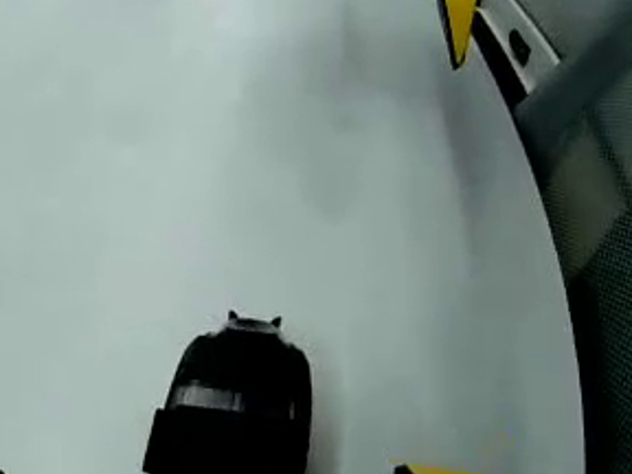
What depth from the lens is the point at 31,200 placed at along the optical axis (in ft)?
0.824

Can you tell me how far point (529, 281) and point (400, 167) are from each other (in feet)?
0.370

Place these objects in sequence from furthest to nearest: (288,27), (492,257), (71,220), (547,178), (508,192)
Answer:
(288,27)
(547,178)
(508,192)
(492,257)
(71,220)

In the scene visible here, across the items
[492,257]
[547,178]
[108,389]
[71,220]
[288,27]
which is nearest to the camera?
[108,389]

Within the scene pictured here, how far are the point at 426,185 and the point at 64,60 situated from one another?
12.43 inches

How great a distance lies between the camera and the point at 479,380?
226 mm

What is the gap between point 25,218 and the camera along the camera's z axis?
243mm

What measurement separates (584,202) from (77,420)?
35.6 centimetres

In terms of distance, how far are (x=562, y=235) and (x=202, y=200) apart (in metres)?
0.262

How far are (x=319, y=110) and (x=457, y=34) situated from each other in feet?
0.464

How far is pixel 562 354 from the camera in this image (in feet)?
0.792

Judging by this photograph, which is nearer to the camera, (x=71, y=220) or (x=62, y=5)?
(x=71, y=220)

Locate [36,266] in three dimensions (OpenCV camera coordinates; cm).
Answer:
(-15.4, 1.6, 22.5)

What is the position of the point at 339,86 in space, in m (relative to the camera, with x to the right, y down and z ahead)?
(0.021, -0.117, 0.355)

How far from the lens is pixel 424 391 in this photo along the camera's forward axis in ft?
0.717

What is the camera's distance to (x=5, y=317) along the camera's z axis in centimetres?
20.4

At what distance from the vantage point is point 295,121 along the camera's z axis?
32.1 cm

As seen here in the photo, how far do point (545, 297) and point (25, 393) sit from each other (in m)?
0.294

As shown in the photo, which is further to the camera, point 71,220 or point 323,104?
point 323,104

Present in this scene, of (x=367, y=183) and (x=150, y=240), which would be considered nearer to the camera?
(x=150, y=240)

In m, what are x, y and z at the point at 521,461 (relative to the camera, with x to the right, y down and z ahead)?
(0.110, 0.111, 0.202)

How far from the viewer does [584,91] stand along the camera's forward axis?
323 mm

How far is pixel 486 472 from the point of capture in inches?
7.77
